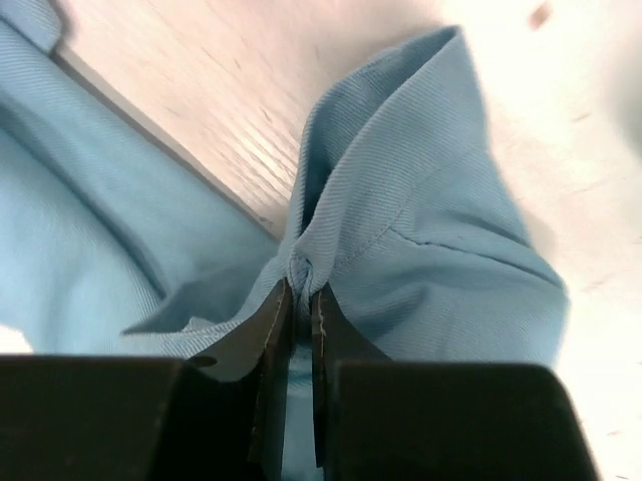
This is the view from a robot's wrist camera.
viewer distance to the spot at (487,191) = 15.5 cm
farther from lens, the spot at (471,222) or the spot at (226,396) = the spot at (471,222)
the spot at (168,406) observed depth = 4.1 cm
